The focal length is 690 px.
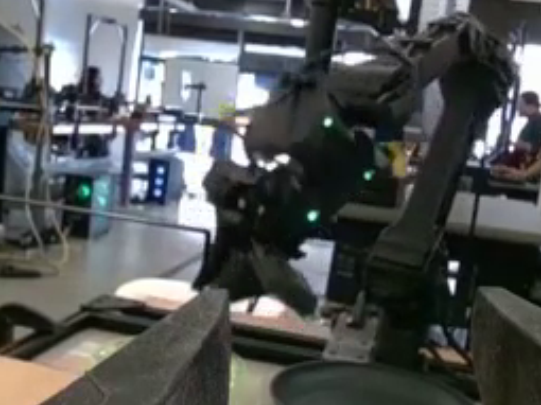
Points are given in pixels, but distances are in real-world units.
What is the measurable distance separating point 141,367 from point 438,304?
729 mm

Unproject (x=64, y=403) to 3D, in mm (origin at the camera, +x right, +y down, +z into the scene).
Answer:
(-20, 20, 69)

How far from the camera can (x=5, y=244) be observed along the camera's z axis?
4015 mm

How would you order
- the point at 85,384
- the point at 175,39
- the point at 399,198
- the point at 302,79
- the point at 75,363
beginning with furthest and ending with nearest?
the point at 175,39, the point at 399,198, the point at 75,363, the point at 302,79, the point at 85,384

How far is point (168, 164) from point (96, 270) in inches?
55.84

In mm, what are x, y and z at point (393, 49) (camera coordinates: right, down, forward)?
(126, -156, 700)

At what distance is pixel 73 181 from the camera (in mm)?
4511

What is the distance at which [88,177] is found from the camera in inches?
179.19

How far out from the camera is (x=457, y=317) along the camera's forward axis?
0.989 m

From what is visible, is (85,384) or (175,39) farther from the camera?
(175,39)

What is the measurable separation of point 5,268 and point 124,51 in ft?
6.512

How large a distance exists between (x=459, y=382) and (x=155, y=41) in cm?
467.0

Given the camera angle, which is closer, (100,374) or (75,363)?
(100,374)

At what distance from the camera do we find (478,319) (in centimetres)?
10.3

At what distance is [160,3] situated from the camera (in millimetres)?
5083

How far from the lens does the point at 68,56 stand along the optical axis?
510.5 cm

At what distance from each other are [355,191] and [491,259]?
53.6 cm

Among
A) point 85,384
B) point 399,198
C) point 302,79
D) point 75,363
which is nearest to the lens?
point 85,384

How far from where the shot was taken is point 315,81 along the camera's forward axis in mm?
554

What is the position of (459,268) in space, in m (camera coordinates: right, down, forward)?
(0.291, 0.101, 1.048)

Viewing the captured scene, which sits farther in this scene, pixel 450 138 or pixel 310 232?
pixel 450 138

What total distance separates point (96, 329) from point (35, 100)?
3505mm

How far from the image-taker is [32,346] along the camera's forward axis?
0.705 metres
